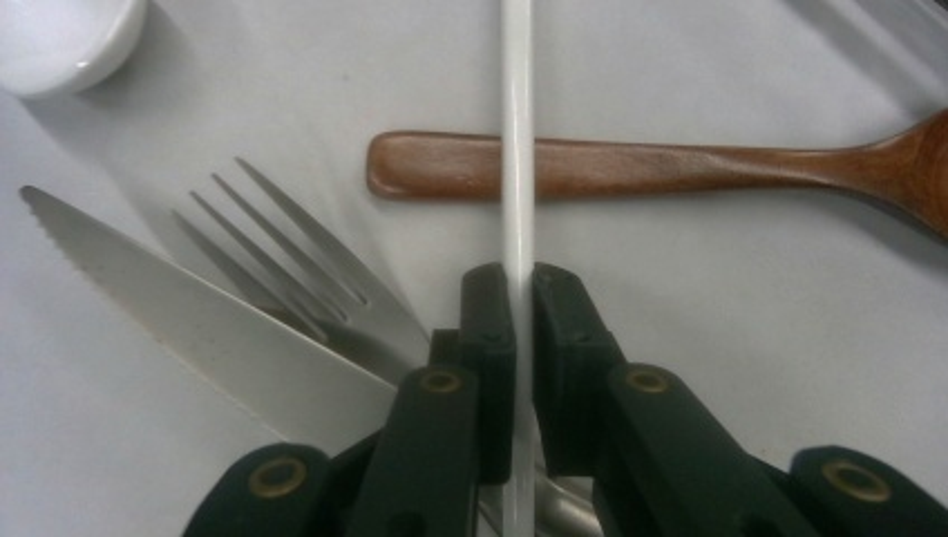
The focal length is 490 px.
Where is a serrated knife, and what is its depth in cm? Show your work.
Position in the image: (318, 397)
Opposite edges: (175, 355), (213, 286)
Apparent span = √((213 − 175)² + (355 − 286)²) = 79 px
Physical span ≈ 1.6 cm
Depth = focal length × physical span ÷ apparent span = 490 × 1.6 ÷ 79 = 9.9 cm
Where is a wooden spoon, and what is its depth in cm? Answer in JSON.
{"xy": [425, 164], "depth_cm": 11.0}
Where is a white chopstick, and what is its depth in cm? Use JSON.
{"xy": [515, 52], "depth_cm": 11.8}
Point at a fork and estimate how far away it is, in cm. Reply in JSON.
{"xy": [329, 298], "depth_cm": 11.4}
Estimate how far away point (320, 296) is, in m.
0.115
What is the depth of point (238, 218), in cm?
11.8
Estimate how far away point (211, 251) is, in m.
0.117
